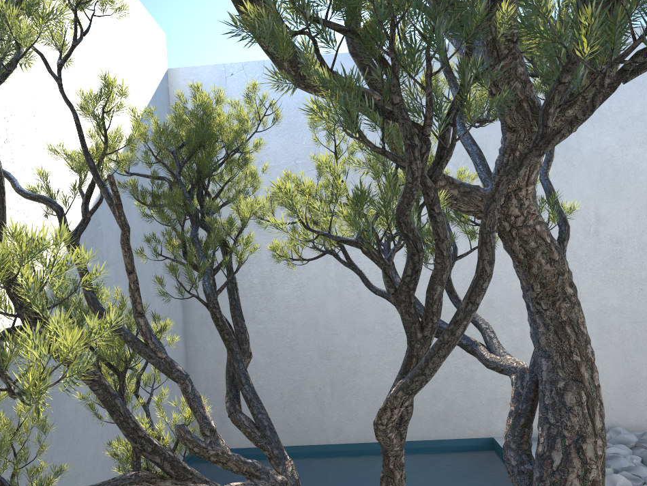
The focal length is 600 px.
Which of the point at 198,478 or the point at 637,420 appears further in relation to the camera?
the point at 637,420

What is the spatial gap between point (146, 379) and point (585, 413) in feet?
4.41

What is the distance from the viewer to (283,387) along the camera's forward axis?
424cm

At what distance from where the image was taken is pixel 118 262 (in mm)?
3212

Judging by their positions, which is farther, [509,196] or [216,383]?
[216,383]

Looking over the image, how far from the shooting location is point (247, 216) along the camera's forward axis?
182 cm

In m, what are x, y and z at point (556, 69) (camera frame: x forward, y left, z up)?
(0.80, -0.30, 0.22)

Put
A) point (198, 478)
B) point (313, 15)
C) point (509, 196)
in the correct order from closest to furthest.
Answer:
point (313, 15) → point (198, 478) → point (509, 196)

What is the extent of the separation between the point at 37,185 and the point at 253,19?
911 millimetres

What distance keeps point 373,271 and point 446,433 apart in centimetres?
125

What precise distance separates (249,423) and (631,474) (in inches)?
105

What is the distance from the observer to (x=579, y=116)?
68cm

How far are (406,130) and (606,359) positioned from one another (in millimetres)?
3933

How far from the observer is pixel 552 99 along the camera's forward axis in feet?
2.35

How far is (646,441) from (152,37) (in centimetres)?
415

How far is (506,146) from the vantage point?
129 cm

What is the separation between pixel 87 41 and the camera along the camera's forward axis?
3072 mm

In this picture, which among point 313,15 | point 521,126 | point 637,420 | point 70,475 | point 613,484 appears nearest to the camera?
point 313,15

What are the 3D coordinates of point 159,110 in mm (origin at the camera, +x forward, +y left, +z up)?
(4157, 1112, 893)

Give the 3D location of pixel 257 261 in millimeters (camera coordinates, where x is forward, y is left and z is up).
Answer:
(4304, 472, -131)

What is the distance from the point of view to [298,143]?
434cm

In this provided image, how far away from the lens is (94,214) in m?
2.97
